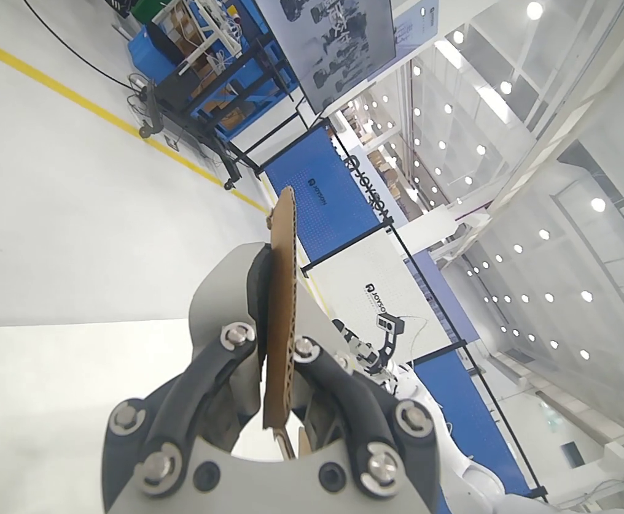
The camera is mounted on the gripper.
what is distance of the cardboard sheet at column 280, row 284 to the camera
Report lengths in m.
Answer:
~0.112 meters
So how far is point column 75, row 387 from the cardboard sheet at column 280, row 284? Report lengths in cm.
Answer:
~31.6 centimeters
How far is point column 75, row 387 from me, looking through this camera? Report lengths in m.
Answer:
~0.272 meters
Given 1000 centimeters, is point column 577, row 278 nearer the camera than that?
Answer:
yes
